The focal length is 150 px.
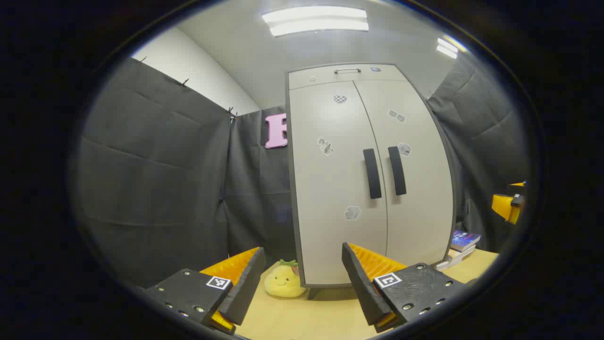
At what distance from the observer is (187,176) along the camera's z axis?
0.740m

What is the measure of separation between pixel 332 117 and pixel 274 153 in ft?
2.373

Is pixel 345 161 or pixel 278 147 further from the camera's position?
pixel 278 147

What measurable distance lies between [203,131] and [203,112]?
18.3 cm

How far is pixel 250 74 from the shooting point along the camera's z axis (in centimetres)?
181.3

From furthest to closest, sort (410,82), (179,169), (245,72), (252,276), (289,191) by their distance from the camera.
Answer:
(245,72)
(289,191)
(179,169)
(410,82)
(252,276)

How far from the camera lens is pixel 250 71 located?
68.68 inches

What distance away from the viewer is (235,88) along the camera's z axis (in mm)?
1855

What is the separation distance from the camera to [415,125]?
1.146 ft

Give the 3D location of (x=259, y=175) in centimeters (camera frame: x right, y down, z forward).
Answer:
(-30.6, 2.5, 108.5)

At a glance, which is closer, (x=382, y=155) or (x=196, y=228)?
(x=382, y=155)

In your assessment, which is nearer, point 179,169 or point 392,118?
point 392,118

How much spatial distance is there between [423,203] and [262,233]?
1.019 m

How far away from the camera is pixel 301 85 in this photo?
52.3cm

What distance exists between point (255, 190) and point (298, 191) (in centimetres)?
70.1

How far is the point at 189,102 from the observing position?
73.9 centimetres

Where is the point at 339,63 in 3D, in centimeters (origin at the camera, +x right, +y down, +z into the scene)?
(16.6, -54.0, 48.0)

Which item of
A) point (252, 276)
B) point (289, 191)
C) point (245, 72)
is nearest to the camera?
point (252, 276)

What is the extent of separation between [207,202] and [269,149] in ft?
2.101

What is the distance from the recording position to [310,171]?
44.5 centimetres

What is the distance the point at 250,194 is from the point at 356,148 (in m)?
0.874

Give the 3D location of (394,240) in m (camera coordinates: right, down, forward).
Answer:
(0.266, 0.220, 0.328)

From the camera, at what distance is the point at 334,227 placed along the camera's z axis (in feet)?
1.294
